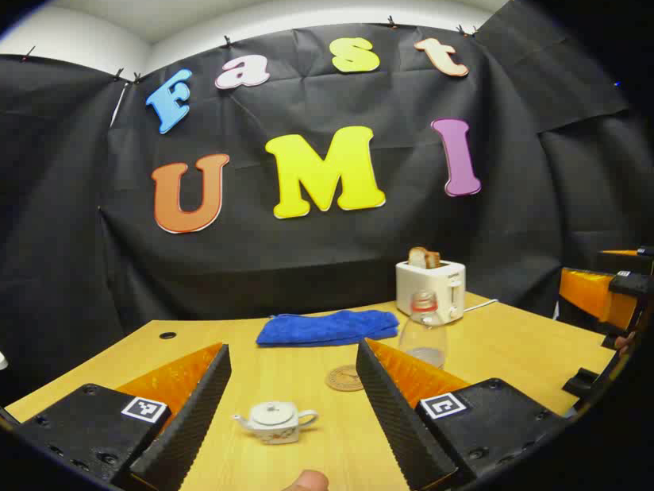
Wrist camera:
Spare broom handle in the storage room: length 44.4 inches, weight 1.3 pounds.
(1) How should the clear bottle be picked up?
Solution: Gently, keeping it upright
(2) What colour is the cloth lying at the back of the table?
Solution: The cloth is blue.
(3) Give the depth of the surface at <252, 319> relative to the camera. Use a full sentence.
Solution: As far as I can tell, the surface at <252, 319> is 69.6 cm from the camera.
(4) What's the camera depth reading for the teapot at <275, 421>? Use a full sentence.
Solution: Along the camera's viewing axis, the teapot at <275, 421> is 20.2 cm out.
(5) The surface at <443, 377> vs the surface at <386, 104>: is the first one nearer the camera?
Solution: yes
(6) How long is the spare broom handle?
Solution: 44.4 inches
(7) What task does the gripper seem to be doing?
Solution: Reaching for the small teapot
